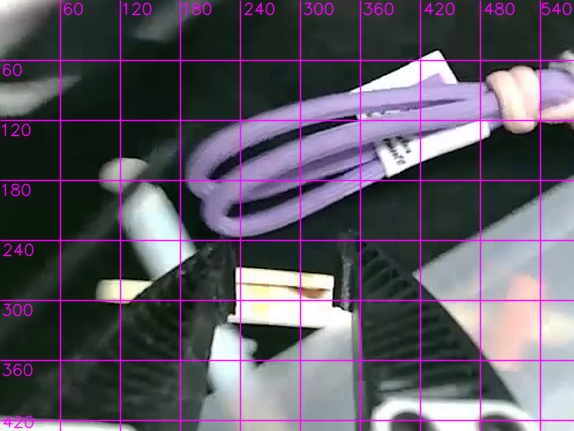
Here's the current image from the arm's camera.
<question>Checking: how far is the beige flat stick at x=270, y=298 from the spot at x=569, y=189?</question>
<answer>9.5 cm</answer>
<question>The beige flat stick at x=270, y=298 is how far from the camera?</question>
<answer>14.2 cm</answer>
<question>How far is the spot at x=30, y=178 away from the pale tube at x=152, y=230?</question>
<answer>3.5 cm</answer>
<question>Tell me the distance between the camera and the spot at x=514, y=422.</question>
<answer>7.7 cm</answer>
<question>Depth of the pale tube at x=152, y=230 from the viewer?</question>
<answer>14.9 cm</answer>
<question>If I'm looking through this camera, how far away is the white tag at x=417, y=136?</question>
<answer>14.1 cm</answer>
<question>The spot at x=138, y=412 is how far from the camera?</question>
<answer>8.3 cm</answer>
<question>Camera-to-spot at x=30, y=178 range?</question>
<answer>14.6 cm</answer>
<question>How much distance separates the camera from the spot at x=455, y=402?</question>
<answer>8.1 cm</answer>
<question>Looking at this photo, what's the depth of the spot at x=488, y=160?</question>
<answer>15.5 cm</answer>
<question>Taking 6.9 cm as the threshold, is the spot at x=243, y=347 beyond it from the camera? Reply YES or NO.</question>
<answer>YES</answer>
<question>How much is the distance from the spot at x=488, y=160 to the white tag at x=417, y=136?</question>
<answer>2.9 cm</answer>
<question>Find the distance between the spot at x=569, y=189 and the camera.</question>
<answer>15.7 cm</answer>
